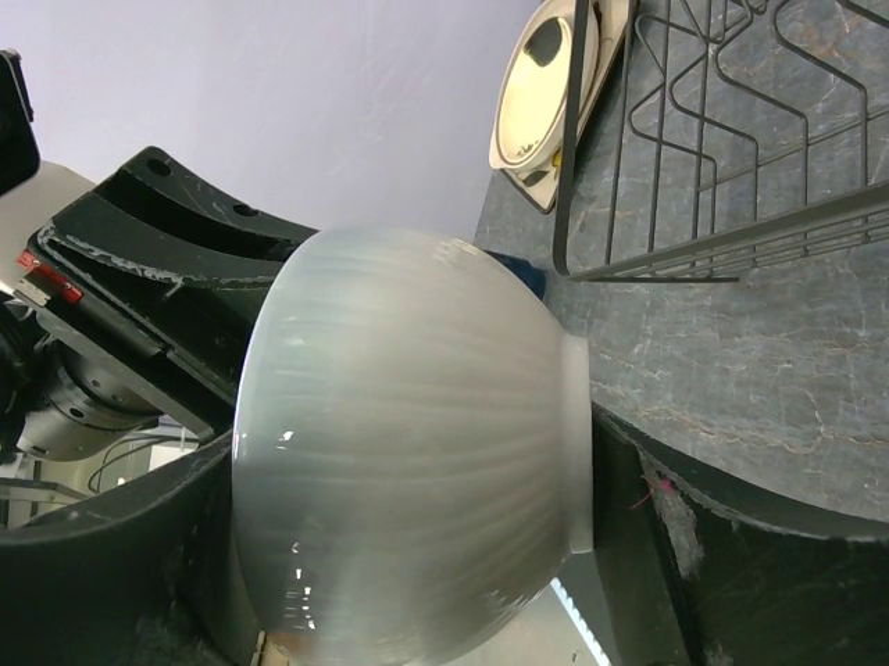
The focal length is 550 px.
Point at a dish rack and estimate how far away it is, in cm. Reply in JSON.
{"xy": [739, 158], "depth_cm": 35.7}
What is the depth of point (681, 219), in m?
0.399
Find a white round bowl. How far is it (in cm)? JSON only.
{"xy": [411, 461], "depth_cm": 9.8}
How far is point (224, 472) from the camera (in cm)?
9.7
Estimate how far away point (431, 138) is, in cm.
79.6
